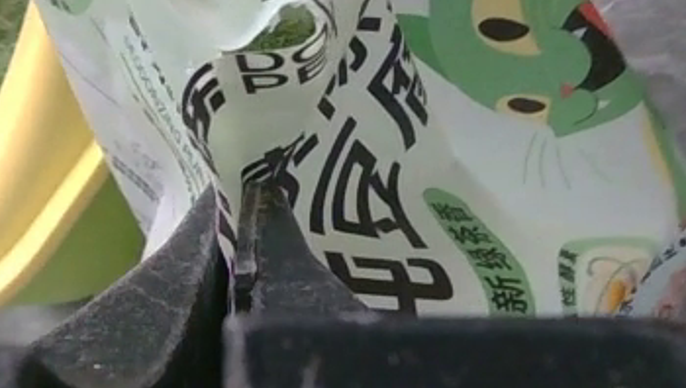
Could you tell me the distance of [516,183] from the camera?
20.3 centimetres

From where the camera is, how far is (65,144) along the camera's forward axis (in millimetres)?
310

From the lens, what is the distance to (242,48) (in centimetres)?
14.1

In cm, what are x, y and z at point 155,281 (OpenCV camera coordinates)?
(-2.2, 1.0, 10.0)

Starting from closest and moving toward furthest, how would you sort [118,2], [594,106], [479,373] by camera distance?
[479,373], [118,2], [594,106]

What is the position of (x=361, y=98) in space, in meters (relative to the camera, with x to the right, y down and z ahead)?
(0.003, -0.019, 0.166)

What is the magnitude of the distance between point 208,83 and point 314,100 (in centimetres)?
2.5

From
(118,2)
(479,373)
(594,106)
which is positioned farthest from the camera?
(594,106)

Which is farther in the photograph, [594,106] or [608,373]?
[594,106]

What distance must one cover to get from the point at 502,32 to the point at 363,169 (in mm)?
76

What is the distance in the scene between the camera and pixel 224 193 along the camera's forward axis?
5.32 inches

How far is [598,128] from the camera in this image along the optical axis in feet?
0.71

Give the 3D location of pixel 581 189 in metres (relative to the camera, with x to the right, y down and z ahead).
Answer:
(0.056, -0.002, 0.208)

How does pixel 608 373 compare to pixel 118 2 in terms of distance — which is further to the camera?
pixel 118 2

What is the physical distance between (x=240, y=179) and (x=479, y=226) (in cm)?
6.9

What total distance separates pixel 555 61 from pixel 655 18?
0.385 feet

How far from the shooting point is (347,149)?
16.5 cm

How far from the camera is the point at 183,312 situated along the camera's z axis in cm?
9.0

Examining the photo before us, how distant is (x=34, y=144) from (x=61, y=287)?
0.09 m

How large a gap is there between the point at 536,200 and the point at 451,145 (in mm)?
24

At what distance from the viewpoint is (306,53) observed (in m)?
0.15

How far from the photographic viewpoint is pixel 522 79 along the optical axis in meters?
0.22
